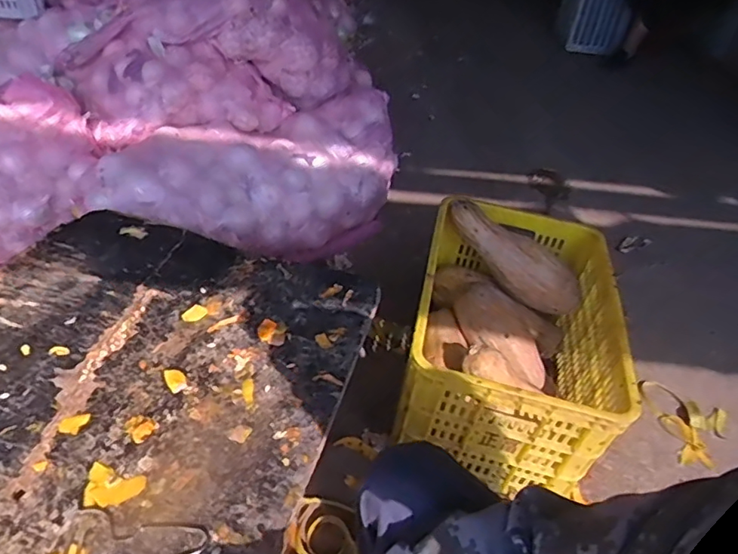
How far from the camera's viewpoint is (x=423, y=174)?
1976mm

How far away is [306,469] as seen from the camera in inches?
26.05

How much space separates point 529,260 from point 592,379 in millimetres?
301

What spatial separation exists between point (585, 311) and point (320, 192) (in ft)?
2.30

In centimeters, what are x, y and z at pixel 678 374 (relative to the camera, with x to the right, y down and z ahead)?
(81.6, 25.8, 139.8)

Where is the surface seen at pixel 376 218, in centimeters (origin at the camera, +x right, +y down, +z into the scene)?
(2.2, -17.6, 159.1)

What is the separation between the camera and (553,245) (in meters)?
1.30

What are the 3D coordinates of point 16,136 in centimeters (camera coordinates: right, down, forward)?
(-80.2, -32.0, 120.3)

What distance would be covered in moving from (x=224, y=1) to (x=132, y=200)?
570 millimetres

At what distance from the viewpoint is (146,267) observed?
90.7 cm

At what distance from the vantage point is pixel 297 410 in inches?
28.40

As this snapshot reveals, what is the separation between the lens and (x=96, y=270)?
2.932ft

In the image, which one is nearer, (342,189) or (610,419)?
(610,419)

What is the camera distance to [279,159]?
1305mm

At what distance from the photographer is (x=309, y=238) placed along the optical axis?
54.80 inches

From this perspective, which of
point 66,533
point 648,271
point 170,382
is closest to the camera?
point 66,533

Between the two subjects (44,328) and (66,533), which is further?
(44,328)

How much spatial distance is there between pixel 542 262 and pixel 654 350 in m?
0.81

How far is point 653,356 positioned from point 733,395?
401 millimetres

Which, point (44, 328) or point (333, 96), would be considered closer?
point (44, 328)

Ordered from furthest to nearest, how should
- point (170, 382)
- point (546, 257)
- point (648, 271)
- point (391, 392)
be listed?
1. point (648, 271)
2. point (546, 257)
3. point (391, 392)
4. point (170, 382)

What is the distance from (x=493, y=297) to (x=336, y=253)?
19.83 inches

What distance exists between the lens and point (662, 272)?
1843mm
